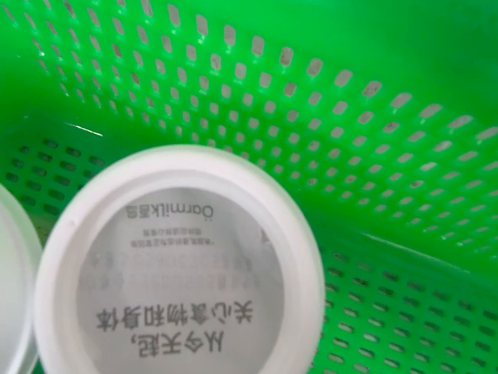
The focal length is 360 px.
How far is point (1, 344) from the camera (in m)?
0.086
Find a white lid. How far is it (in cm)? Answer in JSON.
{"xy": [178, 303], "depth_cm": 9.1}
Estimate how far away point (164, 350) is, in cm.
8.9
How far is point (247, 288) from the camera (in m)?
0.090
